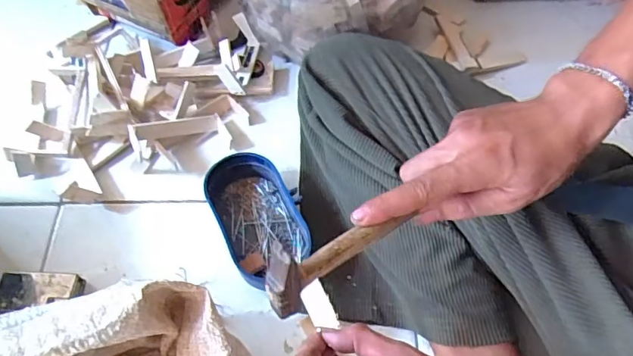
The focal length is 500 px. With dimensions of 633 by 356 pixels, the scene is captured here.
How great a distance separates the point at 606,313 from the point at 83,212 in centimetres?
52.5

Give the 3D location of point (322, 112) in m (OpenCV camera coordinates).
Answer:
(0.006, -0.066, 0.499)

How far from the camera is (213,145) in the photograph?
0.61 m

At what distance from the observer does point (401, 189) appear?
330mm

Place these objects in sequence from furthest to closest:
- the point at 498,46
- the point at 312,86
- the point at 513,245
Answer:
the point at 498,46
the point at 312,86
the point at 513,245

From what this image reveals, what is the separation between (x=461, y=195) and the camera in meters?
0.34

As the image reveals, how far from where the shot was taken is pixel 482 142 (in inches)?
13.16

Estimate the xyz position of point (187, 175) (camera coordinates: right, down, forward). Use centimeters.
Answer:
(-15.3, -0.3, 59.1)

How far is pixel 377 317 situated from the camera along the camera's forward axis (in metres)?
0.50

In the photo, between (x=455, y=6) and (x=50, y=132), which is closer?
(x=50, y=132)

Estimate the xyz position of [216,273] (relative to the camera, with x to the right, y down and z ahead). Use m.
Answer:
(-0.107, 0.102, 0.532)

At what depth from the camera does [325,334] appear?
0.38 meters

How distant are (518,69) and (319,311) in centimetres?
45.7

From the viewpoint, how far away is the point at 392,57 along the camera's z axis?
1.661 ft

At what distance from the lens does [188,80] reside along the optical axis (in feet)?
1.95

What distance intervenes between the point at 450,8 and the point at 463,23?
0.03 m

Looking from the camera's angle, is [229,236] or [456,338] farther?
[229,236]

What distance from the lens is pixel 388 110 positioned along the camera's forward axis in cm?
48.1

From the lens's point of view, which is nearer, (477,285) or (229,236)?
(477,285)

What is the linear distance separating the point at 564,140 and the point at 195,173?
0.40 m

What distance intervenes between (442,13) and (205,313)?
0.54 metres

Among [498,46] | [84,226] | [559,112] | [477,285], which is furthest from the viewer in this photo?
[498,46]

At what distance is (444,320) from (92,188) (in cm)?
40.4
